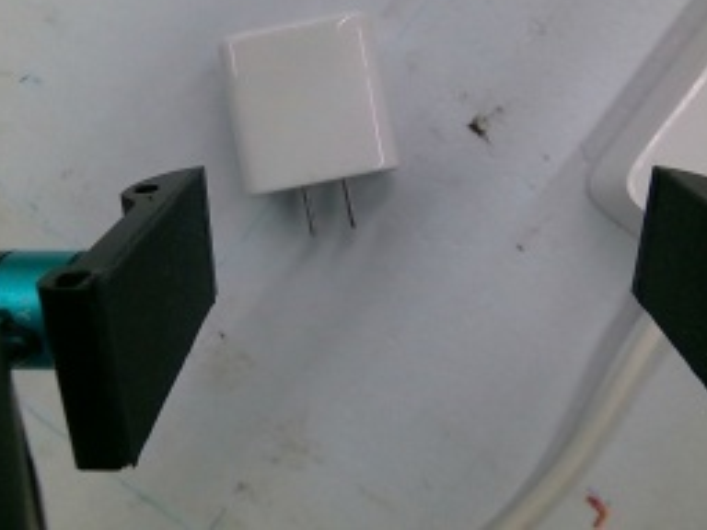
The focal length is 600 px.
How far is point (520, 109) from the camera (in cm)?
20.4
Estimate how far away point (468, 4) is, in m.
0.20
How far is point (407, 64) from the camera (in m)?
0.20
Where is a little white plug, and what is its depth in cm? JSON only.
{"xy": [313, 133], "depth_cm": 17.6}
